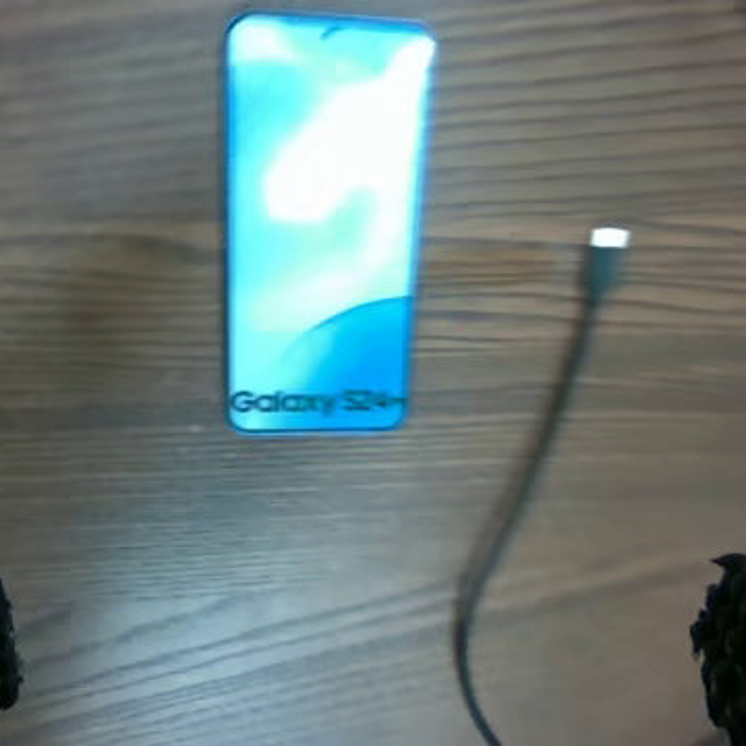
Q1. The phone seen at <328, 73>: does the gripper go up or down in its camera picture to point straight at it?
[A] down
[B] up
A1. B

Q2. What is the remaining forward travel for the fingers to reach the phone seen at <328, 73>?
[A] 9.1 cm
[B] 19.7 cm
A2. B

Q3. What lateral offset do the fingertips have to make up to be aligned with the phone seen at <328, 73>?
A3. 0.3 cm to the left

